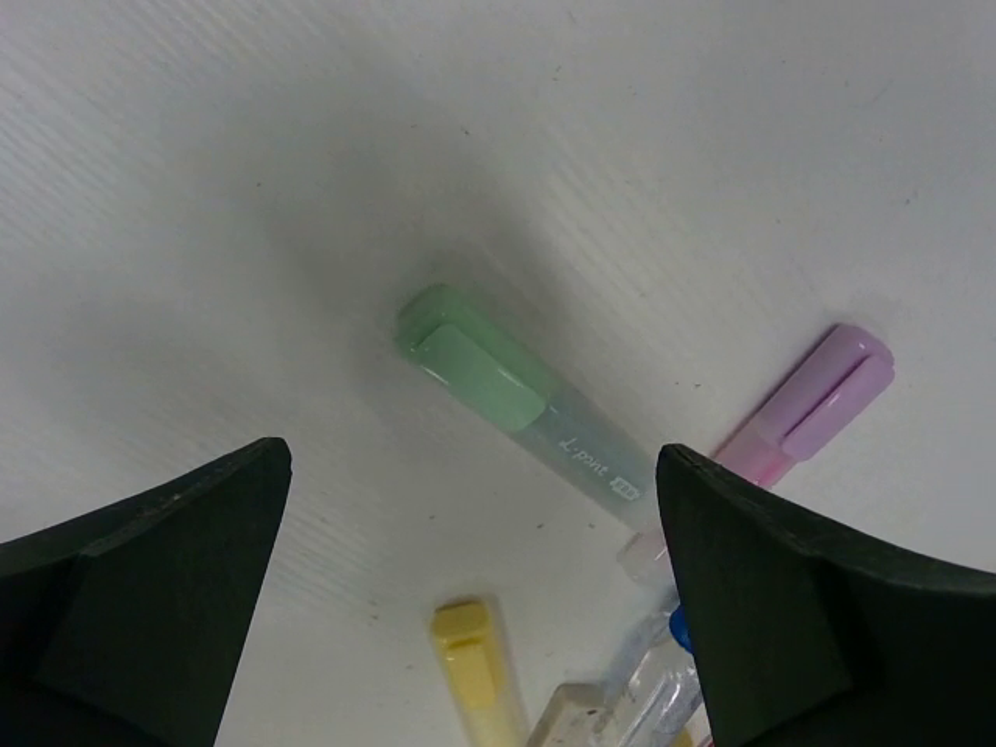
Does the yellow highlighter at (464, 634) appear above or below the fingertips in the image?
below
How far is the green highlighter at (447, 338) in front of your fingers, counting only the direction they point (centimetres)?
3.0 cm
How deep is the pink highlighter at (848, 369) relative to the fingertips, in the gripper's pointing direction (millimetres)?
41 mm
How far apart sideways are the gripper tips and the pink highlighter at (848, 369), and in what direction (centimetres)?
right by 11.6 cm
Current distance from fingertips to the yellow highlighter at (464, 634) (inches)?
4.2 in
